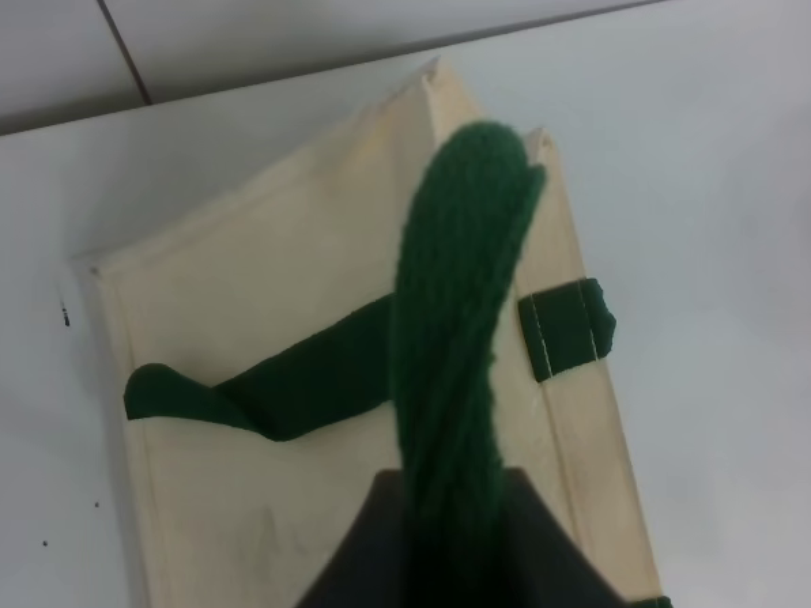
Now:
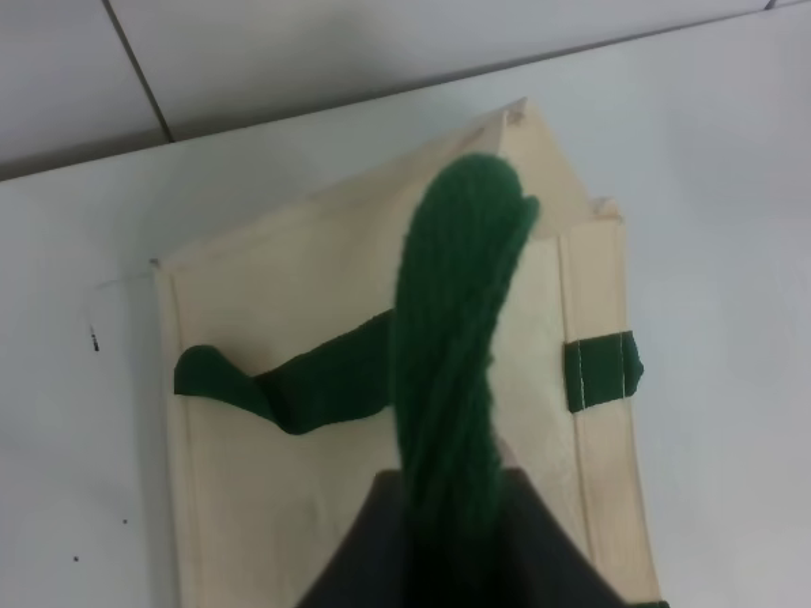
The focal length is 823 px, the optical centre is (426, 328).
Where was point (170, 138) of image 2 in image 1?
[148, 100]
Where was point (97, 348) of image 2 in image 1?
[68, 323]
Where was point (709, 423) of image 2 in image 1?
[713, 410]
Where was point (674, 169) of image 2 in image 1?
[682, 142]
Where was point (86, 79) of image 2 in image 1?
[55, 35]
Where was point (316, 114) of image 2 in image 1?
[304, 77]
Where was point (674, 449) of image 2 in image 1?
[676, 437]
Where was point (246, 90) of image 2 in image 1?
[229, 49]
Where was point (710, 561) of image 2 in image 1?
[712, 553]
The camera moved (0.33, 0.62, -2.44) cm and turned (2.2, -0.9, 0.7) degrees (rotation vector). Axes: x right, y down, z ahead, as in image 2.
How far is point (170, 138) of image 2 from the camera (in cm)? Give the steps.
Same point in image 1: (148, 100)
Lens distortion: small
Without the rotation = (148, 100) rotated by (-2.2, 0.9, -0.7) degrees = (162, 138)
Shift in x = 162 - 170 = -8 px, too small to triangulate
Estimated depth ≈ 49.4 cm
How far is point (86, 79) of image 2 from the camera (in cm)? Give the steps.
Same point in image 1: (55, 35)
Lens distortion: small
Without the rotation = (55, 35) rotated by (-2.2, 0.9, -0.7) degrees = (72, 76)
Shift in x = 72 - 86 = -14 px
Pixels from centre = 72 - 426 = -354 px
Depth = (focal length · move right - pixels from centre · move ahead) / shift = (823 · 0.33 - (-354) · (-2.44)) / (-14) = (271.59 - 863.76) / (-14) = -592.17 / (-14) = 42.3 cm
